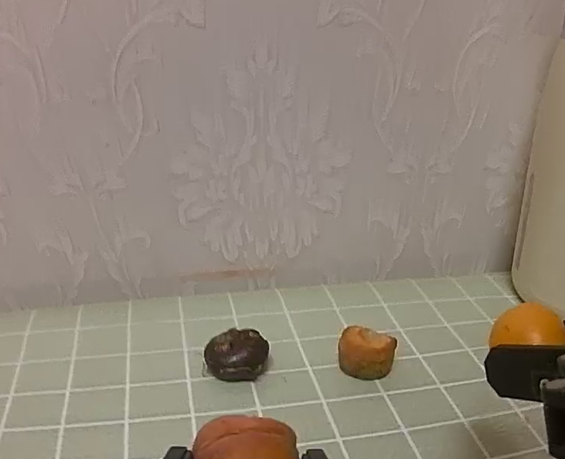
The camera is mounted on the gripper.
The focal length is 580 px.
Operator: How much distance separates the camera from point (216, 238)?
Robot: 18 inches
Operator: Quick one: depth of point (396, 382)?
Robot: 14 inches
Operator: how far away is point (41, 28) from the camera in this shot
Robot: 15 inches
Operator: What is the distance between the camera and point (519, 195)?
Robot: 20 inches
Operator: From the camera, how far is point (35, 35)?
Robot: 15 inches
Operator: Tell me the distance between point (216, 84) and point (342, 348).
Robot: 8 inches
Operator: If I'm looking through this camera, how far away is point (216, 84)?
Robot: 16 inches
